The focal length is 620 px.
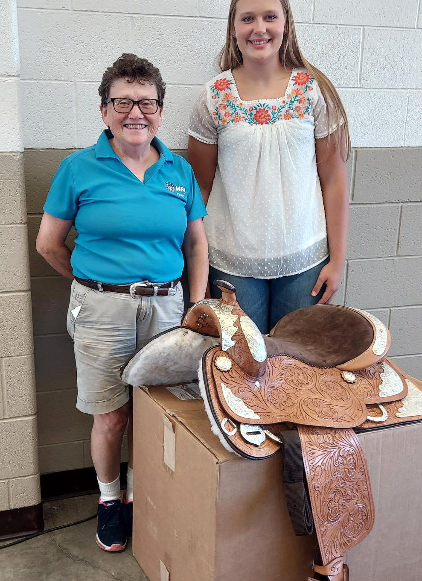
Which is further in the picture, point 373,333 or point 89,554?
point 89,554

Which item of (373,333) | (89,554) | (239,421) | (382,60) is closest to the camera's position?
(239,421)

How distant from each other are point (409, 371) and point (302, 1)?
61.7 inches

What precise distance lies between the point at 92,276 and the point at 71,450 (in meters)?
0.85

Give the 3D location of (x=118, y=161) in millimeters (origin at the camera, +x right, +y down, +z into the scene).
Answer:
(-271, -376, 1816)

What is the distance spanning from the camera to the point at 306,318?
186 centimetres

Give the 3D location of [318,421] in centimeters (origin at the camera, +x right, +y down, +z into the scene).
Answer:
(26, 31, 149)

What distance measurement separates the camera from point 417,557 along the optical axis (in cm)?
172

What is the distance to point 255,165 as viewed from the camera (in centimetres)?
202

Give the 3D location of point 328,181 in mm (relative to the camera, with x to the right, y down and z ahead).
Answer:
(401, -371, 2151)

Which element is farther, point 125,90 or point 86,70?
point 86,70

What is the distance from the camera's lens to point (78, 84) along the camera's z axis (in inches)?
81.5

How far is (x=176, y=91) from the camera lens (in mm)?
2183

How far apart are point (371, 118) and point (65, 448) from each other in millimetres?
1733

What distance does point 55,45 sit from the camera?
6.63 ft

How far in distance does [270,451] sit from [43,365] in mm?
1119

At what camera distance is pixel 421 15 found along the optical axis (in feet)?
7.90

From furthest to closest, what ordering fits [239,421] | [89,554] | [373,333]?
1. [89,554]
2. [373,333]
3. [239,421]

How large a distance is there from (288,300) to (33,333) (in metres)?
0.90

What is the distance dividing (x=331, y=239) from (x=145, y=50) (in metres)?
0.90

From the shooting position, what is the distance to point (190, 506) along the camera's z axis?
1.55 metres

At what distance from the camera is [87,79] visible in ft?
6.81
